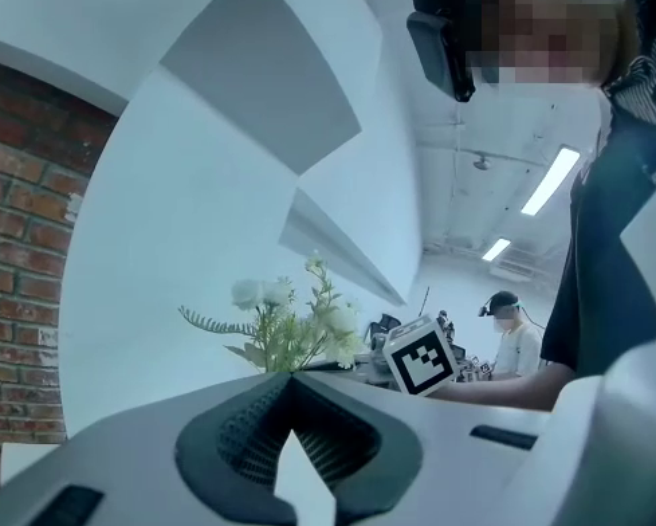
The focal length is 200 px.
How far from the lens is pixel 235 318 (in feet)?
1.407

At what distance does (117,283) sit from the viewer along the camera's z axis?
0.682ft

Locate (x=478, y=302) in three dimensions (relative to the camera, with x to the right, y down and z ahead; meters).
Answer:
(3.328, 0.819, 4.090)

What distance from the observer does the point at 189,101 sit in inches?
9.47

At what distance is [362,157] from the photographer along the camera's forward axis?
92.4 cm

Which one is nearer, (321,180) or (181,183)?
(181,183)

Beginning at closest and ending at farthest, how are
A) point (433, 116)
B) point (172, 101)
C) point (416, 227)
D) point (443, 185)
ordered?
point (172, 101) → point (433, 116) → point (443, 185) → point (416, 227)

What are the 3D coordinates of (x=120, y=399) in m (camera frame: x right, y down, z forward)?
(-0.371, 0.255, 0.208)

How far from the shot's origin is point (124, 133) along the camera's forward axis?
17.4 centimetres

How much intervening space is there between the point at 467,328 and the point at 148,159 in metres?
5.175

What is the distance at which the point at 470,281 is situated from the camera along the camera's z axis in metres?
4.296

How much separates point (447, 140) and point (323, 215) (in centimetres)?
202.6

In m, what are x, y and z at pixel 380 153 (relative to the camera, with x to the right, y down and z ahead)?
(0.316, -0.628, 1.120)

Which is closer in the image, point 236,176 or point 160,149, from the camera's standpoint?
point 160,149

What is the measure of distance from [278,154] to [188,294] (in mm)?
361

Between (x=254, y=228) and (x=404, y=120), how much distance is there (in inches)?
69.60

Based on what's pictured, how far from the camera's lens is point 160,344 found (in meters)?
0.279

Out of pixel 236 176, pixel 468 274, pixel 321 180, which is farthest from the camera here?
pixel 468 274

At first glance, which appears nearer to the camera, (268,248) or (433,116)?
(268,248)

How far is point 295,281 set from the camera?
0.925 metres

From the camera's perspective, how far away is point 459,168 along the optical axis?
221.5 cm

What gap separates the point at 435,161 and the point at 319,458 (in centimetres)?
286.5

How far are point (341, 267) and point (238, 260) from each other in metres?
0.977
